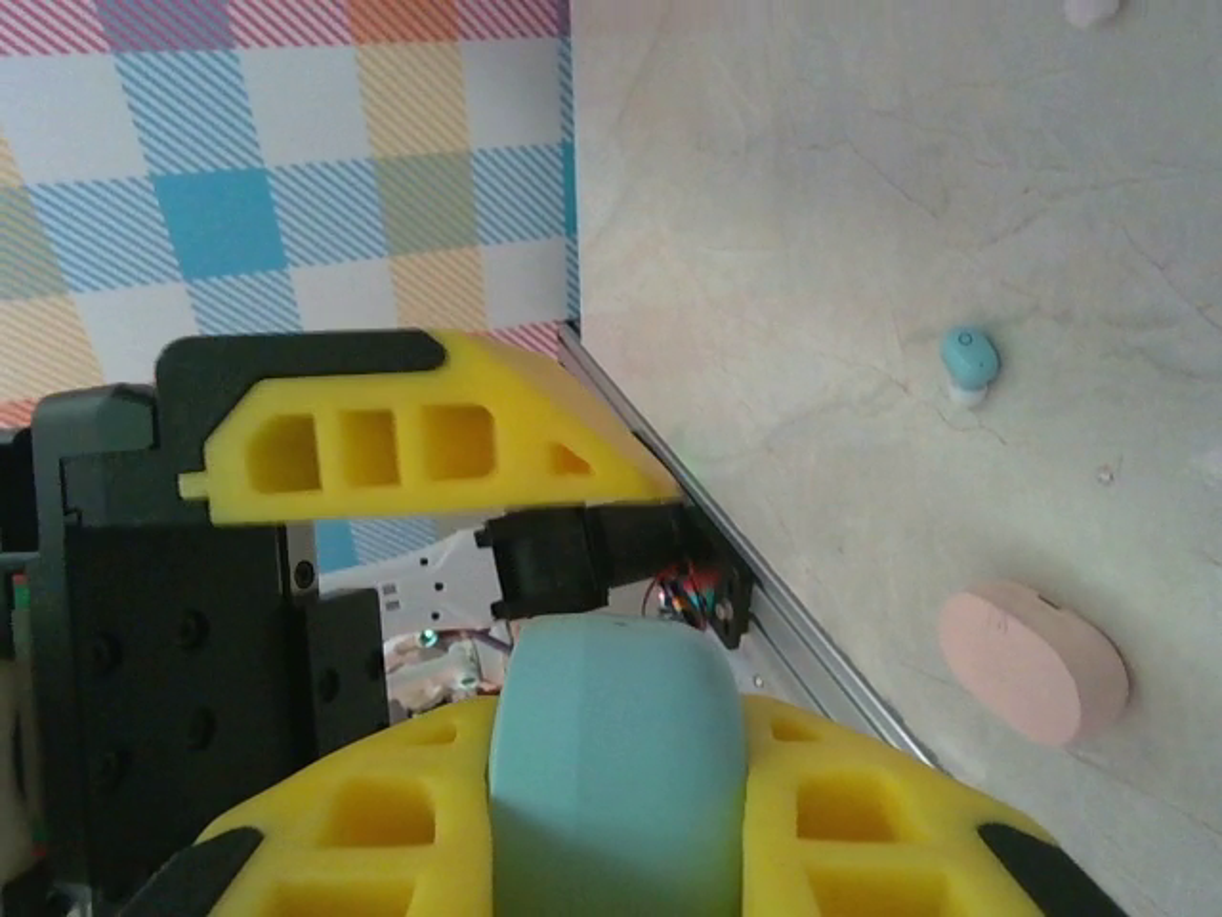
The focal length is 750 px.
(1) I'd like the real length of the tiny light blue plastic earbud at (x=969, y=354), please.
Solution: 2.5 centimetres.
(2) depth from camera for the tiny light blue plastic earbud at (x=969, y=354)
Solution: 24.9 centimetres.
